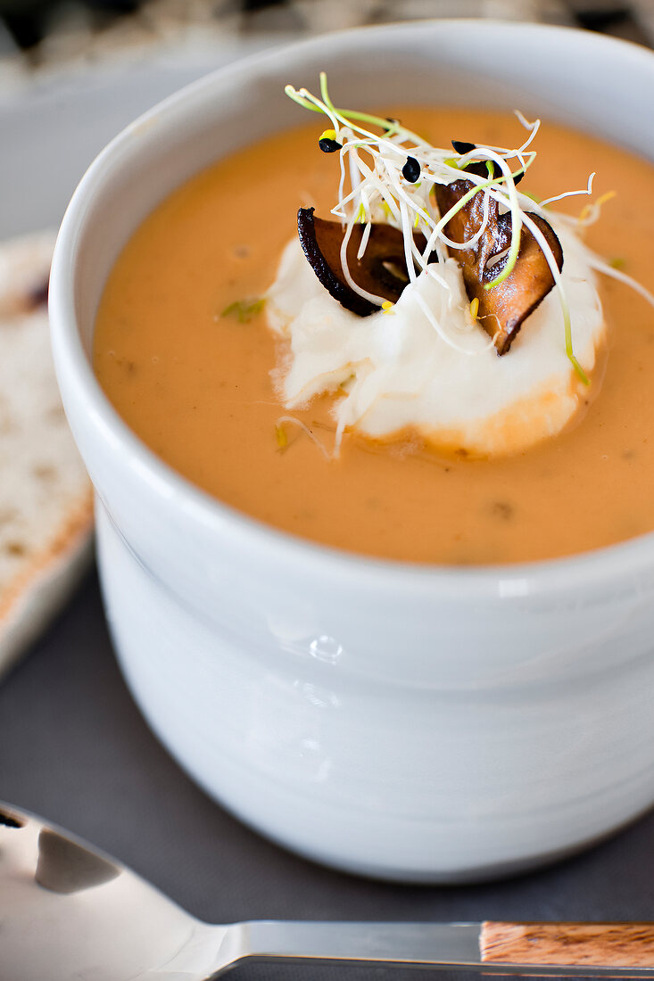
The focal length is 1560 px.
Depth estimate for the dollop of white cream at column 434, row 366, please. Give it in inches. Return JSON.

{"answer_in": 8.6}

Depth estimate for the dark roasted mushroom slice at column 494, row 261, please. Give it in inches. Return JSON.

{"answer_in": 8.9}

Depth estimate for the surface at column 118, row 284, please. Give it in inches. Return JSON.

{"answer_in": 9.6}

Depth estimate for the sprout garnish at column 411, row 198, please. Give it in inches. Return JSON.

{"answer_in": 9.2}

Depth estimate for the surface at column 635, row 264, please. Give it in inches. Return JSON.

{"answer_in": 9.8}

Depth estimate for the surface at column 282, row 146, please. Give it in inches. Return JSON.

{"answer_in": 10.7}

